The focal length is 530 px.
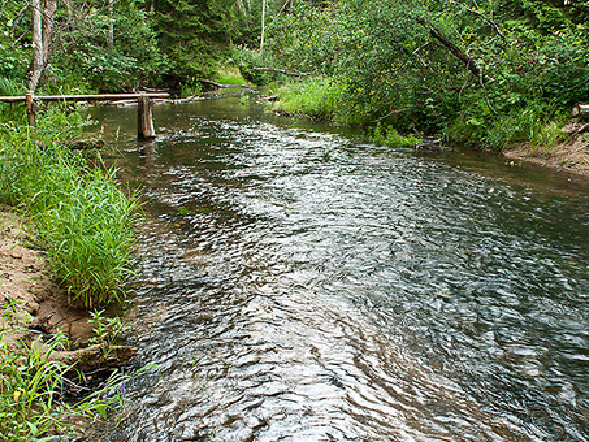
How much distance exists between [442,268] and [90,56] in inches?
653

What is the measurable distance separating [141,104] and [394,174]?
739cm

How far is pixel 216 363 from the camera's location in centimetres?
418

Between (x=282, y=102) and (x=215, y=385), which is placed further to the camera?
(x=282, y=102)

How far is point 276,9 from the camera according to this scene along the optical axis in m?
53.4

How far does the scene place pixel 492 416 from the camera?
11.3 feet

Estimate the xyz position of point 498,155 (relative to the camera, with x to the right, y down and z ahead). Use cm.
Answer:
(482, -155, 1222)

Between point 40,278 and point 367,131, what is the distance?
11.7 meters

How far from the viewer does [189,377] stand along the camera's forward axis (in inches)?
158

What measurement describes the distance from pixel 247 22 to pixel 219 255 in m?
46.7

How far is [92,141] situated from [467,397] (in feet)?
31.6

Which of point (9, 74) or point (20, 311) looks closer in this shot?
point (20, 311)

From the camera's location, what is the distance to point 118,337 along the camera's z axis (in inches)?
180

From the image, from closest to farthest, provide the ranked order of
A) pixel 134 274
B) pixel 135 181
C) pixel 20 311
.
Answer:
1. pixel 20 311
2. pixel 134 274
3. pixel 135 181

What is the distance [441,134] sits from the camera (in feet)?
45.0

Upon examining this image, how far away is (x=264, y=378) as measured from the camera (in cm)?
397

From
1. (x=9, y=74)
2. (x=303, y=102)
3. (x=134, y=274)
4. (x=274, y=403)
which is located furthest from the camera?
(x=303, y=102)

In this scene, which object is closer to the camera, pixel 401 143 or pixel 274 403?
pixel 274 403

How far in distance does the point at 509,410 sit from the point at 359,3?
1272 centimetres

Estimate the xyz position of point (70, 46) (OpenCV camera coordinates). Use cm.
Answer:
(-651, -512, 1620)

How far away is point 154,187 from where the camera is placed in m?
9.46

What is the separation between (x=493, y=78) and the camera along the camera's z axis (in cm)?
1294

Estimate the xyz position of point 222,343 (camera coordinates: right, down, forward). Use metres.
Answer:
(-0.58, 1.02, 4.47)
